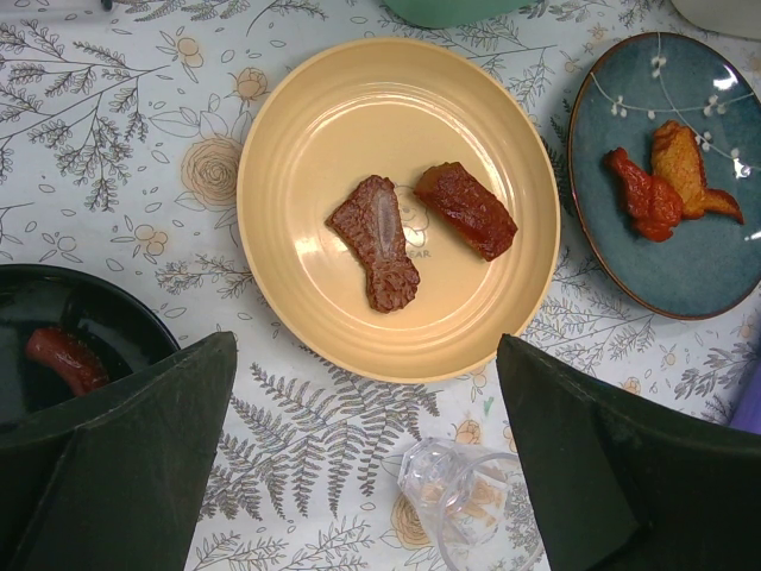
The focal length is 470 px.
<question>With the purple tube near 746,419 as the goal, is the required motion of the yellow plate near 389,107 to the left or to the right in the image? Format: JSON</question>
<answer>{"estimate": "right"}</answer>
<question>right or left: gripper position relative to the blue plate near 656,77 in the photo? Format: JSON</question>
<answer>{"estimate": "left"}</answer>
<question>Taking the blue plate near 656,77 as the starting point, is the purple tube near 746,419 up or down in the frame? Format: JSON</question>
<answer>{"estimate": "down"}</answer>
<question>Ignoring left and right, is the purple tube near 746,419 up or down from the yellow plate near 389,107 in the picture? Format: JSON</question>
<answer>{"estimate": "down"}</answer>
